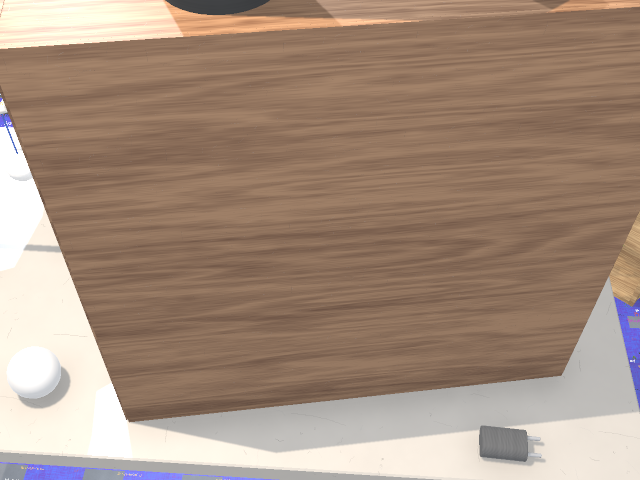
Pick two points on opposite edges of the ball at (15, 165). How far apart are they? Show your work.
Real size ≈ 3.1 cm
Opposite edges: (11, 152), (21, 180)
Apparent size = √((21 - 11)² + (180 - 152)²) = 30 px
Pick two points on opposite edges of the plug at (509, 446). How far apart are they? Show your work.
Real size ≈ 3.1 cm
Opposite edges: (508, 459), (512, 429)
Apparent size = √((512 - 508)² + (459 - 429)²) = 30 px
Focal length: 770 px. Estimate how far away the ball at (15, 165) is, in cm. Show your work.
Distance from the camera = focal length · real size / apparent size = 770 · 3.1 / 30 = 79.6 cm
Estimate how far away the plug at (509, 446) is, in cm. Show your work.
Distance from the camera = focal length · real size / apparent size = 770 · 3.1 / 30 = 79.6 cm
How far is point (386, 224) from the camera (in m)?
0.651
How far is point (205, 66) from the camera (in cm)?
50.8
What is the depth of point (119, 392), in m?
0.800
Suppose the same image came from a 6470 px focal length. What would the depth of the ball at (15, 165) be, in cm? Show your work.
Distance from the camera = focal length · real size / apparent size = 6470 · 3.1 / 30 = 668.6 cm
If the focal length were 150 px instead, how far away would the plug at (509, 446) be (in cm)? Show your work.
Distance from the camera = focal length · real size / apparent size = 150 · 3.1 / 30 = 15.5 cm
